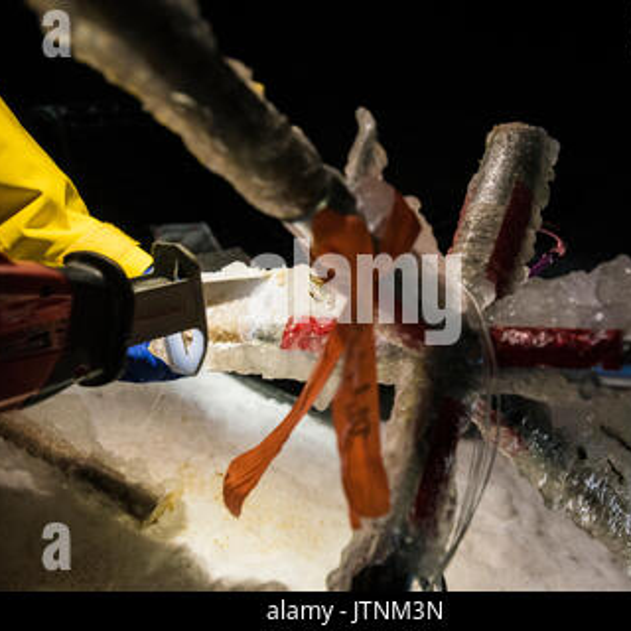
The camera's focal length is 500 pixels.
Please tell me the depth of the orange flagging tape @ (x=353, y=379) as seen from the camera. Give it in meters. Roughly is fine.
about 0.37 m
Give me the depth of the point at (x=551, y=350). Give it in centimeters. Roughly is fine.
about 42 cm
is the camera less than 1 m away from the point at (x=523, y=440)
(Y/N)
Y
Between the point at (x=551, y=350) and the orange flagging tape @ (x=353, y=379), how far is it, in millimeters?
about 172 mm
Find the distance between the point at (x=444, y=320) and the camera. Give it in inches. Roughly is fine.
about 18 in
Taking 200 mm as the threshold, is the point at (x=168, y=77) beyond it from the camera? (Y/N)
Y
